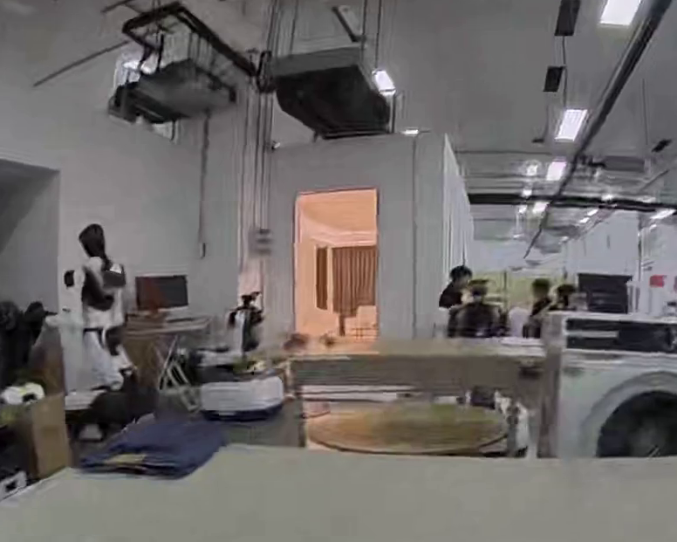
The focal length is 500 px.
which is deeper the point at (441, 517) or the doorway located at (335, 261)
It's the doorway located at (335, 261).
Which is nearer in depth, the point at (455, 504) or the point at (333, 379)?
That would be the point at (455, 504).
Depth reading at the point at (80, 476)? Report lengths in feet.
Looks like 3ft.
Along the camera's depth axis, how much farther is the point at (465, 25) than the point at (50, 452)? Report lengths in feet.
Just about 15ft.
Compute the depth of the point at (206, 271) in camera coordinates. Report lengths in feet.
It's about 21ft away.
